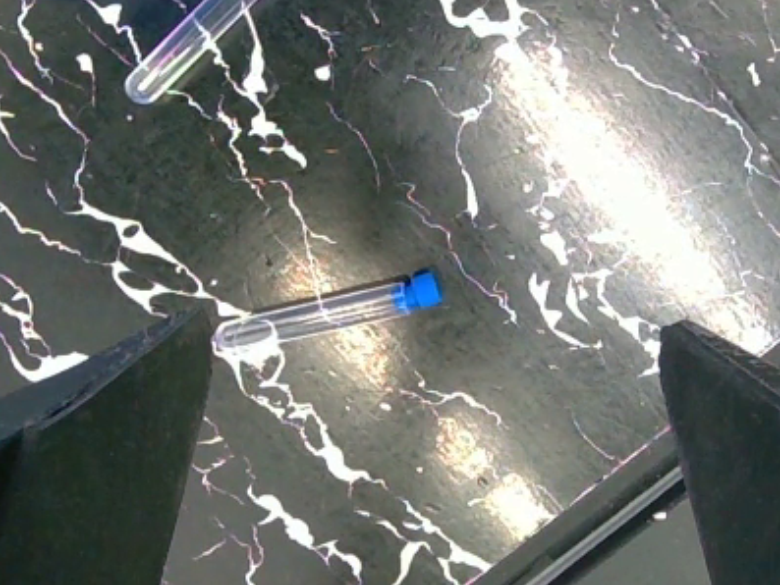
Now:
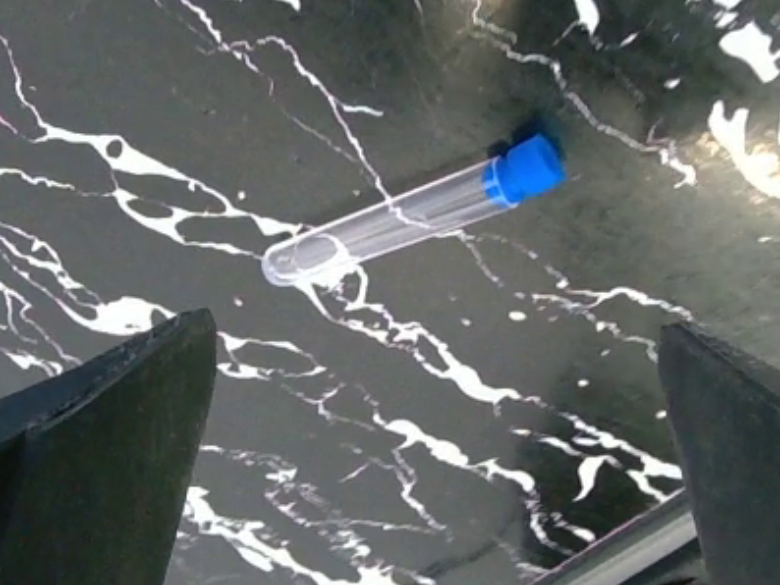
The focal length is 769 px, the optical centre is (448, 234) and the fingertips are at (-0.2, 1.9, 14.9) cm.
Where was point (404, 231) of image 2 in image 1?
[325, 325]
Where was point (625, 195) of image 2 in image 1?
[473, 324]
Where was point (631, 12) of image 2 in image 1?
[496, 211]
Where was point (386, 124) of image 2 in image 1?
[335, 250]
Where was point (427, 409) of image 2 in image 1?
[294, 485]
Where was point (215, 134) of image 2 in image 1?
[213, 234]
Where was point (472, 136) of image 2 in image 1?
[386, 268]
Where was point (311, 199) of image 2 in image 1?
[264, 293]
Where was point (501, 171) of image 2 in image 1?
[406, 288]
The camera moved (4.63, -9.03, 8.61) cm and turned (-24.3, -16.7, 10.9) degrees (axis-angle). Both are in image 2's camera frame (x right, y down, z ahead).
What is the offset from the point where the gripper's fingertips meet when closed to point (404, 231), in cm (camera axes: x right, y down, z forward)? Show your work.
Match in image 1: (325, 325)
Lens distortion: small
With the camera's turn undone = (325, 325) rotated by (24.3, 16.7, -10.9) degrees = (540, -9)
Shift in y = -9 − 231 = -240 px
Pixels from centre = -9 − 234 = -243 px
Depth = (focal length × move down − pixels from centre × move ahead) / shift = (769 × (-9.03) − (-243) × 8.61) / (-240) = (-6944.07 − (-2092.23)) / (-240) = -4851.84 / (-240) = 20.2 cm
Right of the camera = (x − centre x) × depth / focal length = (404 − 448) × 20.2 / 769 = -1.2 cm
Down from the camera = (y − centre y) × depth / focal length = (231 − 234) × 20.2 / 769 = -0.1 cm
From the fingertips = (right, down, depth) − fingertips = (-1.2, -0.1, 20.2) − (-0.2, 1.9, 14.9) = (-1.0, -2.0, 5.3) cm
If I closed now, would that point be between the fingertips? no
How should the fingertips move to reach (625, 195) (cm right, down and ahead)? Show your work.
Match in image 1: (473, 324)
Lens distortion: small
With the camera's turn undone = (473, 324) rotated by (24.3, 16.7, -10.9) degrees = (700, -46)
Shift in y = -46 − 195 = -241 px
Pixels from centre = -46 − 234 = -280 px
Depth = (focal length × move down − pixels from centre × move ahead) / shift = (769 × (-9.03) − (-280) × 8.61) / (-241) = (-6944.07 − (-2410.8)) / (-241) = -4533.27 / (-241) = 18.8 cm
Right of the camera = (x − centre x) × depth / focal length = (625 − 448) × 18.8 / 769 = 4.3 cm
Down from the camera = (y − centre y) × depth / focal length = (195 − 234) × 18.8 / 769 = -1.0 cm
From the fingertips = (right, down, depth) − fingertips = (4.3, -1.0, 18.8) − (-0.2, 1.9, 14.9) = (4.5, -2.9, 3.9) cm
If I closed now, would that point be between the fingertips? no
